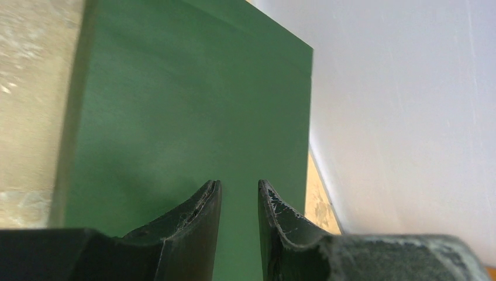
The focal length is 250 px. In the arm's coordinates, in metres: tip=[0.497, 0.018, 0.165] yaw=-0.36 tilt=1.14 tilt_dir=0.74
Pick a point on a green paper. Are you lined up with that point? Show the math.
Green paper: pixel (195, 115)
Going straight down, the gripper lands at: (183, 179)
Offset right in the image ≈ 0.007 m
Offset up in the image ≈ 0.050 m
Image right, in the arm's axes = (cos(yaw), sin(yaw)) = (cos(-0.36), sin(-0.36)) = (0.936, -0.352)
Image up, in the arm's axes = (-sin(yaw), cos(yaw)) = (0.352, 0.936)
Move = offset right · image right + offset up · image up = 0.007 · (0.936, -0.352) + 0.050 · (0.352, 0.936) = (0.024, 0.044) m
Goal = tip + move = (0.497, 0.018) + (0.024, 0.044) = (0.521, 0.062) m
Length of the move = √(0.024² + 0.044²) = 0.050 m
Lined up (within 0.02 m)? 0.050 ≥ 0.02, so no
